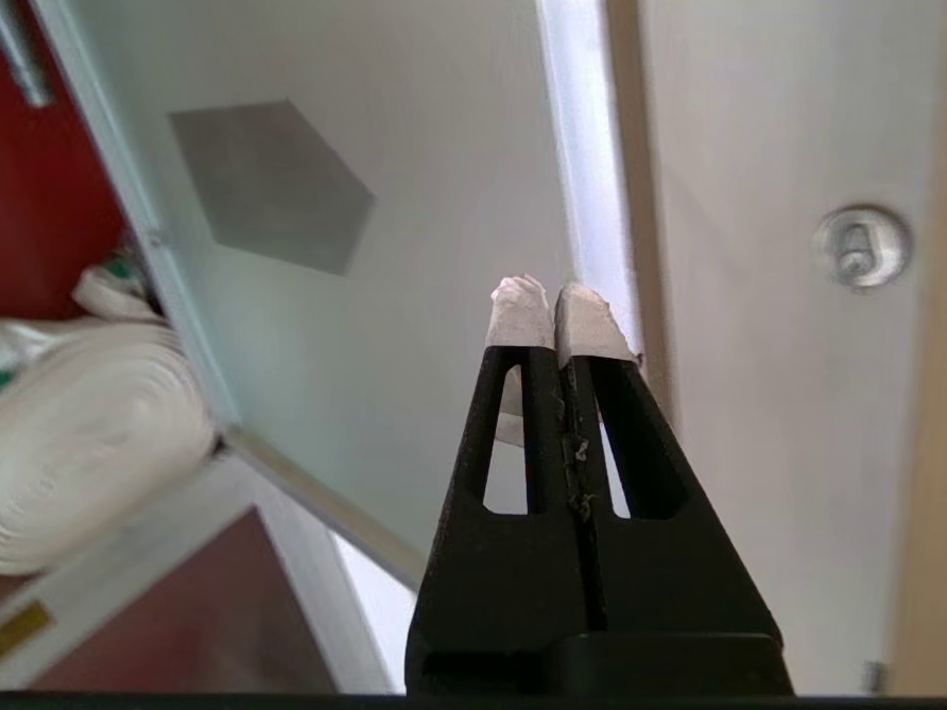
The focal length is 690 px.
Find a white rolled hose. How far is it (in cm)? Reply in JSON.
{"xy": [61, 440], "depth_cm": 68.2}
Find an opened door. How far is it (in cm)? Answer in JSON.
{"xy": [341, 222], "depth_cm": 45.5}
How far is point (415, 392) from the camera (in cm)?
49.2
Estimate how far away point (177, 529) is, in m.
0.749
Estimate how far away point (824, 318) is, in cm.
44.1
